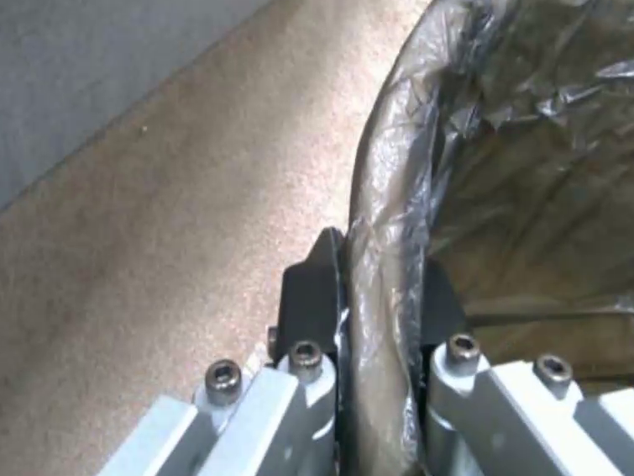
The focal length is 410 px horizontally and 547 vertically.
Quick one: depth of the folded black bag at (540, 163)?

~0.197 meters

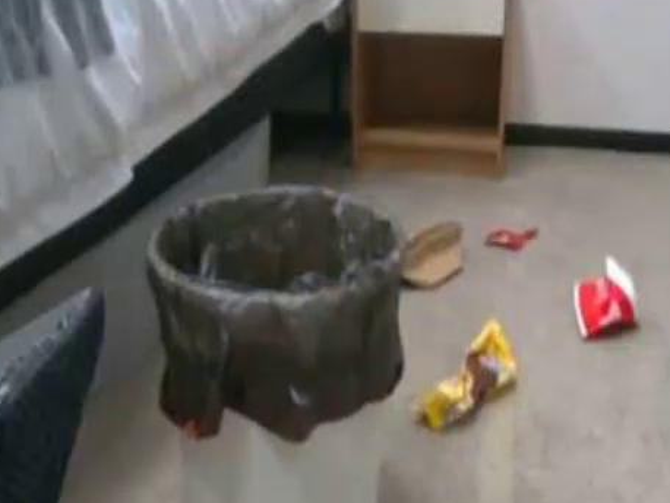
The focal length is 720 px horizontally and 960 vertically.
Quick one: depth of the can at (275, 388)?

~0.580 meters

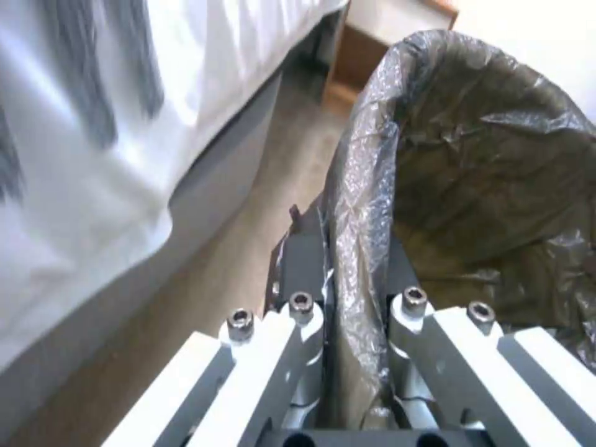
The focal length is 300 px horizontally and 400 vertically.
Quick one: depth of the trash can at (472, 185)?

~0.206 meters

